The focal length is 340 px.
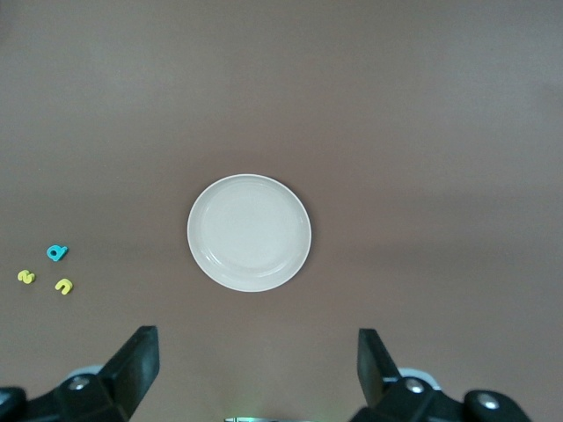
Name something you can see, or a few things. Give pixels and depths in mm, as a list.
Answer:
- beige plate (250,233): 564 mm

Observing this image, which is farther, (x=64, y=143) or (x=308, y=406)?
(x=308, y=406)

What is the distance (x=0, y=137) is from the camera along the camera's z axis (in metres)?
0.546

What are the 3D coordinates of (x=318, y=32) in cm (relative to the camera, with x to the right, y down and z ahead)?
(4.9, -25.7, 48.5)

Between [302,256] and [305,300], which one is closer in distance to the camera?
[302,256]

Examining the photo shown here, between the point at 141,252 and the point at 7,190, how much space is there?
0.245 meters

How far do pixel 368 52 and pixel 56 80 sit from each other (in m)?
0.473

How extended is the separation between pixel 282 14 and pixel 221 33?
93mm

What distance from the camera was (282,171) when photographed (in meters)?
0.539

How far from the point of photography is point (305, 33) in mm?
486

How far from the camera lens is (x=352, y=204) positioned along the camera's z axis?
1.796ft

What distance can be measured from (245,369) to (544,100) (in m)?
0.664

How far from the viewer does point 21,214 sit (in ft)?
1.903

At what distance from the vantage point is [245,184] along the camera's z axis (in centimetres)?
53.9

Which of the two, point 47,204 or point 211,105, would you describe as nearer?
point 211,105

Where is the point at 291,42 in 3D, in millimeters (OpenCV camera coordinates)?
(11, -246, 490)

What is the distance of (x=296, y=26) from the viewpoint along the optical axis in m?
0.484

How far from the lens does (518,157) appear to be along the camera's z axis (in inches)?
20.31
